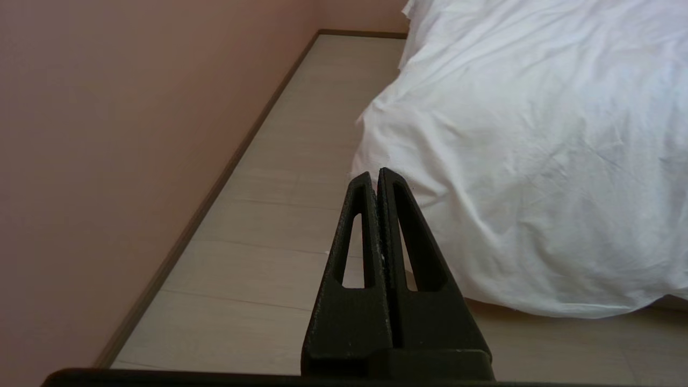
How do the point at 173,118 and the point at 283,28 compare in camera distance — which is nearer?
the point at 173,118

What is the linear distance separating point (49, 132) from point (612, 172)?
0.958 m

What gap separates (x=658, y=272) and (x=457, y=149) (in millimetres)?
413

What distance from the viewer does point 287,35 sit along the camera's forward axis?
1885 millimetres

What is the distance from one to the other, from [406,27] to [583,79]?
226.5 cm

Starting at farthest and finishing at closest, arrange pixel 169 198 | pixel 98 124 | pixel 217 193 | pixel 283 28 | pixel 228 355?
pixel 283 28, pixel 217 193, pixel 169 198, pixel 228 355, pixel 98 124

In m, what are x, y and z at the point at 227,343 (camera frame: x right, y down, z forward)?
(-0.285, 0.348, 0.844)

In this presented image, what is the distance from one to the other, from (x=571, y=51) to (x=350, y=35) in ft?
7.566

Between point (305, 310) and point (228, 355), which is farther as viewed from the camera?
point (305, 310)

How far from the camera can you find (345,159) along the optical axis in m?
1.420

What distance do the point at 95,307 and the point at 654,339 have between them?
1292 millimetres

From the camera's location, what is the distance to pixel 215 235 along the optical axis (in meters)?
1.113

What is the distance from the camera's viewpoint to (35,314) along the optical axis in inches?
24.01

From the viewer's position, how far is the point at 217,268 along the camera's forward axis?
1.015 m

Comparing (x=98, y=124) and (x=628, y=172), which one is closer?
(x=628, y=172)

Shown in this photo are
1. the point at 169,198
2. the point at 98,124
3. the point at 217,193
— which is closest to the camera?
the point at 98,124

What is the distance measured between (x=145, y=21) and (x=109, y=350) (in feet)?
2.480

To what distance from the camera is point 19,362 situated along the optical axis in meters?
0.591

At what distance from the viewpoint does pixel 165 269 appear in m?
0.978

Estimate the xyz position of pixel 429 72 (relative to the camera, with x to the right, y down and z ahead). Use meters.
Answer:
(0.154, -0.233, 0.648)

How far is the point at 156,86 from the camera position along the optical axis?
0.869 metres

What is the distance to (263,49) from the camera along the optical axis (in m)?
1.563

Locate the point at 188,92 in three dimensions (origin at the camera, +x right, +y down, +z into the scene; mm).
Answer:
(-455, -307, 1017)
